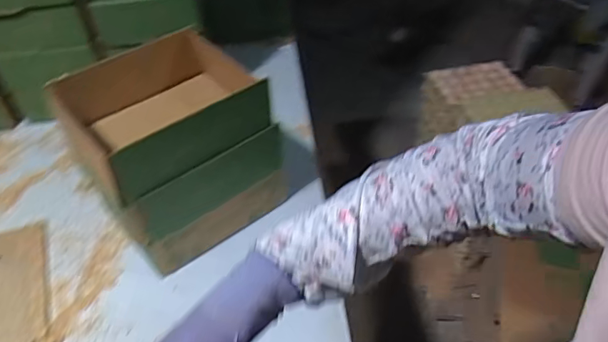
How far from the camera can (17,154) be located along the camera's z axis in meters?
1.10

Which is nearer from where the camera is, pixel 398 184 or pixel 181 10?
pixel 398 184

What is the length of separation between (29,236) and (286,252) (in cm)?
68.2

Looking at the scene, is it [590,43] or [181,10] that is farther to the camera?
[590,43]

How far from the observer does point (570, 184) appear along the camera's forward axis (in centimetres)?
31.9

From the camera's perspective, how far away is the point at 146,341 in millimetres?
771

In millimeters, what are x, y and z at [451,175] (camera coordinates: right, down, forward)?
(116, 4, 409)

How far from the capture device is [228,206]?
85.8cm

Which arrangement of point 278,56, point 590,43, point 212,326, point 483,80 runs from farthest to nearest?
1. point 590,43
2. point 483,80
3. point 278,56
4. point 212,326

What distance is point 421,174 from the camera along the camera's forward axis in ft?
1.36

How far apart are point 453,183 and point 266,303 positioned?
16.9 centimetres

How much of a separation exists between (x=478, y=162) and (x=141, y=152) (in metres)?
0.45

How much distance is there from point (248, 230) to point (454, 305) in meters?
0.98

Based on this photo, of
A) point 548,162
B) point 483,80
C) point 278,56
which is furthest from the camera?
point 483,80

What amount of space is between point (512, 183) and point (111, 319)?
630mm

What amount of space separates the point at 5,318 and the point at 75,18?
0.56 meters

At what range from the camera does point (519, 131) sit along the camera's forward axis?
38.1 centimetres

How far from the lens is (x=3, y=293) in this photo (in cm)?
82.1

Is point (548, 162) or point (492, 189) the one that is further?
point (492, 189)

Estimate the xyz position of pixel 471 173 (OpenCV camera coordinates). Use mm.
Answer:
(129, 2, 403)

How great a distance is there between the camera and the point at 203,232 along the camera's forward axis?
840 mm

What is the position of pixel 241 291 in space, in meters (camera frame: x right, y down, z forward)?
(-0.046, 0.088, 0.386)

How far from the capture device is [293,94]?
139.4 cm
